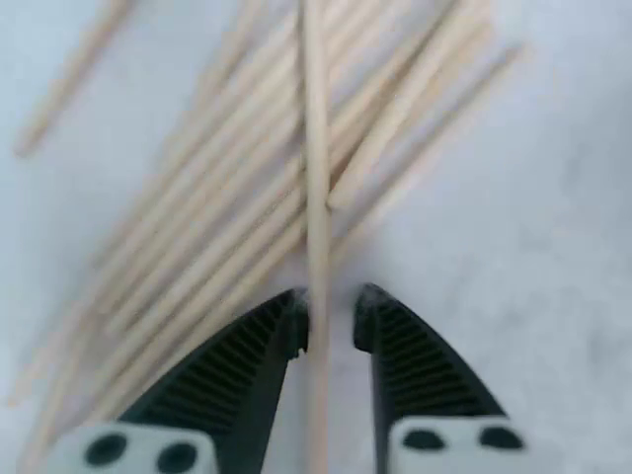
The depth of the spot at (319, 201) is 14 cm.
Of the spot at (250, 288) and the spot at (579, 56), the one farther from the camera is the spot at (250, 288).
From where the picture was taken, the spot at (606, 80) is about 12 cm away.
